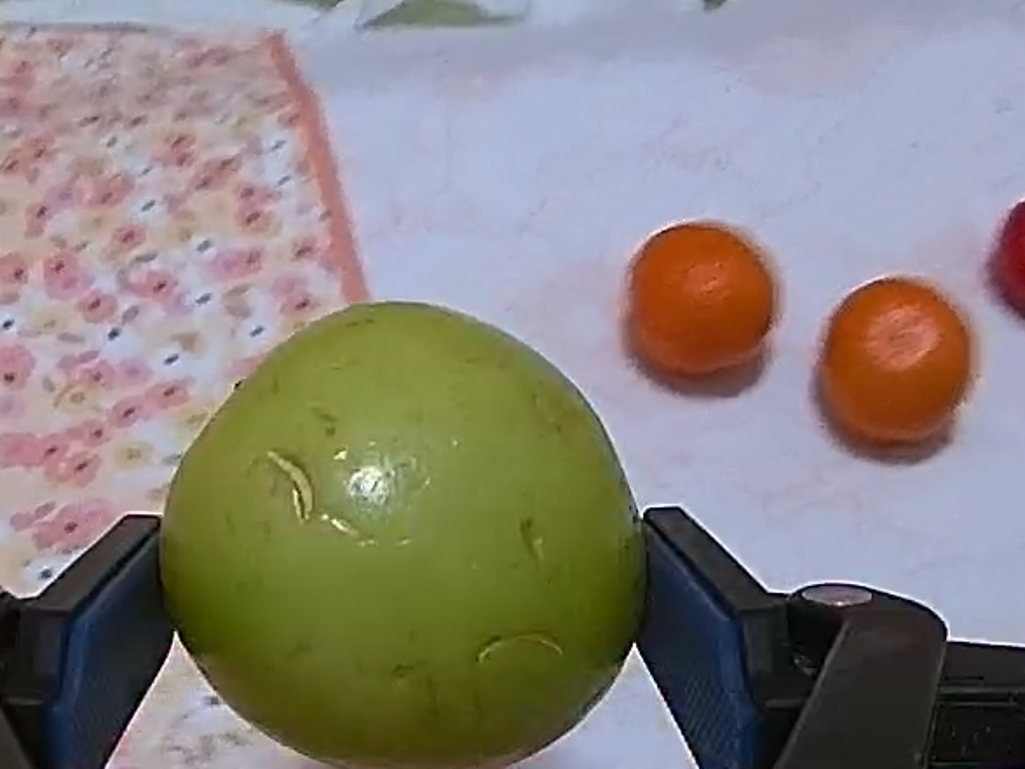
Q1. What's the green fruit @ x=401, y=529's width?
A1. ~1.9 inches

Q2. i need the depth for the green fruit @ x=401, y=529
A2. ~4.8 inches

